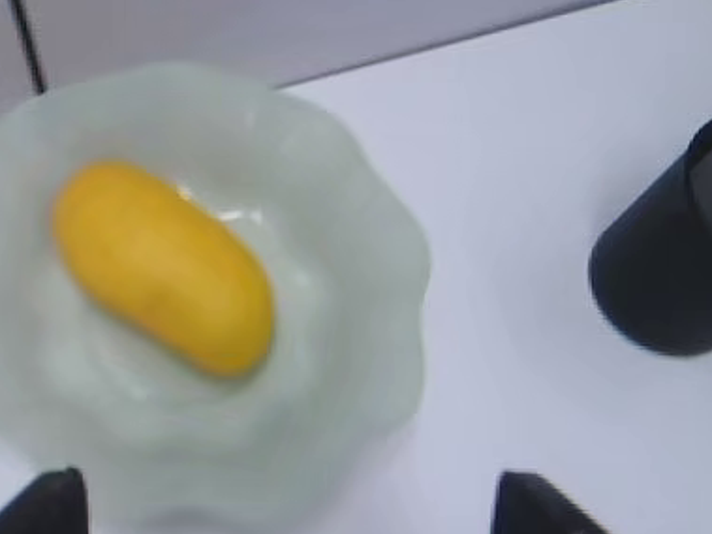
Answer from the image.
What depth would a depth sensor at the camera report for the surface at (679, 143)? Reply in plain English.
Answer:
50.7cm or so.
Depth to the surface at (278, 53), please. Reply in plain English.
Answer:
Maybe 46.1cm.
Is the surface at (649, 181) more in the foreground than the surface at (203, 286)? Write 1 for yes and 0 for no.
Answer:
0
Has the surface at (290, 486) got more than 20cm of space between it and the camera? Write 1 for yes and 0 for no.
Answer:
1
Tell me how far it is between the surface at (168, 290) and the surface at (290, 486). Reply in plain English.
Answer:
Just about 9.7cm.
